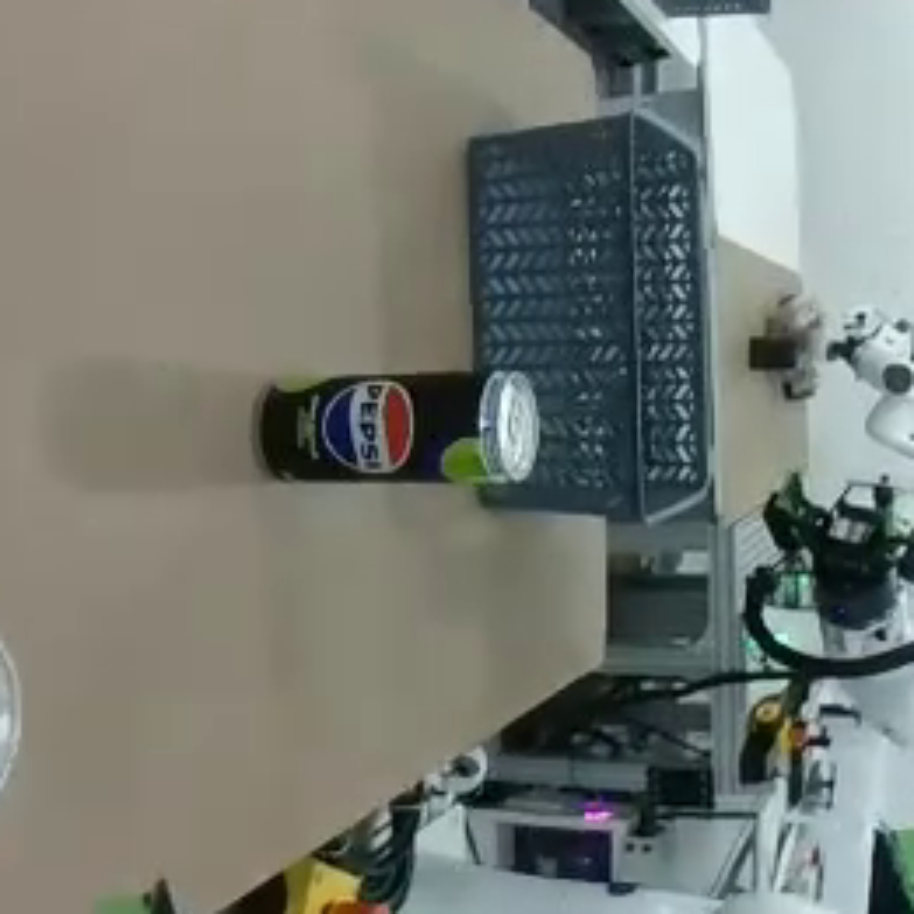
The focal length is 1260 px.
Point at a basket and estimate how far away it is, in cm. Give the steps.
Pixel: (586, 208)
Edge pixels: (584, 125), (598, 514)
Size in pixels = √((598 − 584)² + (514 − 125)²) = 389 px
Actual size ≈ 27.7 cm
Depth = focal length × actual size ÷ size in pixels = 1260 × 27.7 ÷ 389 = 89.7 cm
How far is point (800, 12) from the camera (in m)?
4.18
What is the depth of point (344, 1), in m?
0.73
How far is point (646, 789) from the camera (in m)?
3.06
